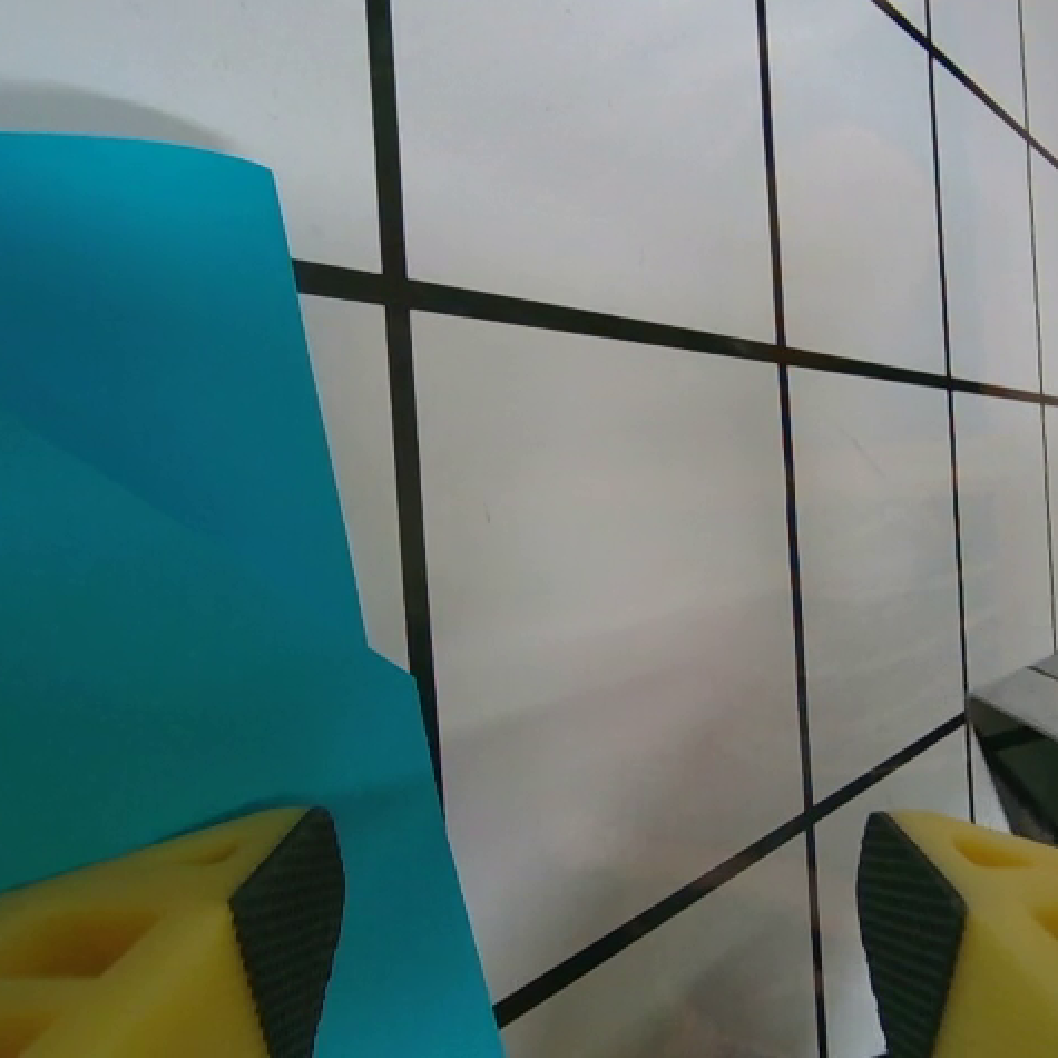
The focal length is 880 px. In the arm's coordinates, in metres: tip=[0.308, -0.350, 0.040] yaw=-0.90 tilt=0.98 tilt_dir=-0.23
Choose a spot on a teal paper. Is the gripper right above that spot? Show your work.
Teal paper: pixel (128, 658)
Where the gripper would land: (447, 813)
Gap right in the image ≈ -0.037 m
Gap up in the image ≈ 0.021 m
Image right, in the arm's axes = (cos(yaw), sin(yaw)) = (cos(-0.90), sin(-0.90)) = (0.622, -0.783)
Image up, in the arm's axes = (-sin(yaw), cos(yaw)) = (0.783, 0.622)
Move = gap right × image right + gap up × image up = -0.037 × (0.622, -0.783) + 0.021 × (0.783, 0.622) = (-0.007, 0.042) m
Target = tip + move = (0.308, -0.350) + (-0.007, 0.042) = (0.301, -0.308) m
Distance to move = √((-0.007)² + 0.042²) = 0.043 m
Lined up (within 0.02 m)? 0.043 ≥ 0.02, so no
